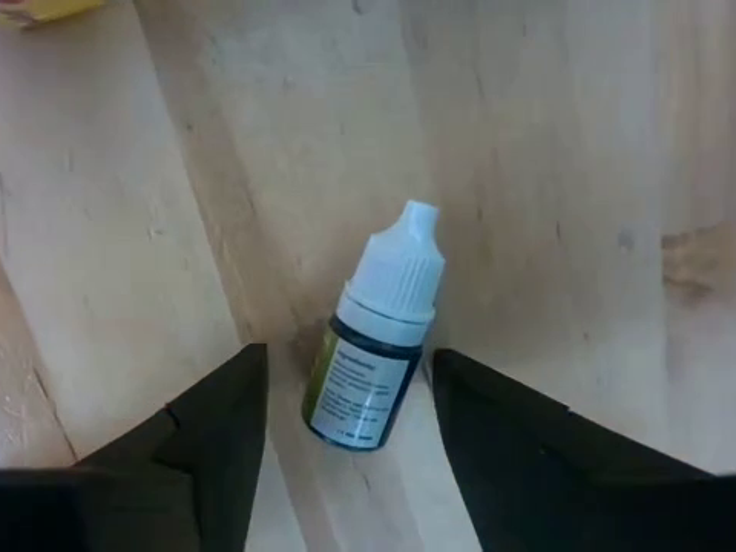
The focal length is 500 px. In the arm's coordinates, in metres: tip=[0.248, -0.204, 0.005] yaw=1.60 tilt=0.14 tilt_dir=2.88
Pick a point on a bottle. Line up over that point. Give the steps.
Bottle: at (368, 358)
Spot straight below the gripper: (352, 367)
Offset right in the picture ≈ 0.000 m
Offset up in the picture ≈ 0.009 m
Picture right, in the arm's axes = (cos(yaw), sin(yaw)) = (cos(1.60), sin(1.60)) = (-0.029, 1.000)
Picture up, in the arm's axes = (-sin(yaw), cos(yaw)) = (-1.000, -0.029)
Move = offset right · picture right + offset up · picture up = 0.000 · (-0.029, 1.000) + 0.009 · (-1.000, -0.029) = (-0.009, 0.000) m
Goal = tip + move = (0.248, -0.204) + (-0.009, 0.000) = (0.239, -0.204) m
Distance to move = √((-0.009)² + 0.000²) = 0.009 m
Lined up before the move (within 0.02 m)? 0.009 < 0.02, so yes
